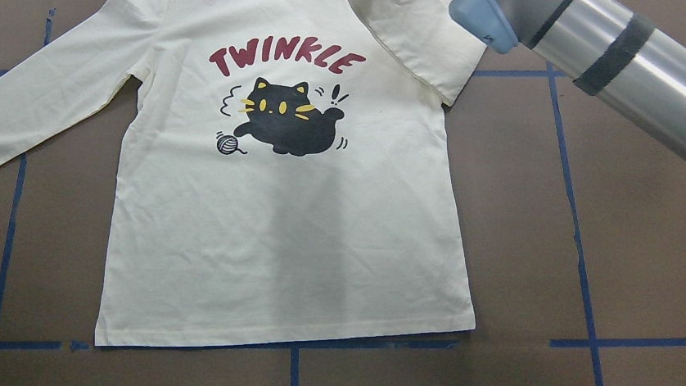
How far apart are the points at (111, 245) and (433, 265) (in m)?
0.447
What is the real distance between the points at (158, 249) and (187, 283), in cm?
6.4
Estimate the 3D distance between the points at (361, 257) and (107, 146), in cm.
40.8
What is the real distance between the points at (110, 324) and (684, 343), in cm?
76.5
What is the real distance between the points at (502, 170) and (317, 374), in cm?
39.3
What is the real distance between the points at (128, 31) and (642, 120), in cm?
72.9
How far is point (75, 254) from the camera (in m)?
0.793
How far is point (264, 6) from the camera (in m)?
0.931
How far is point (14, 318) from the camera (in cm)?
76.3
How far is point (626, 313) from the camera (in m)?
0.774
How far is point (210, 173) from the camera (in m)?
0.837
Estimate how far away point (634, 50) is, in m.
0.479
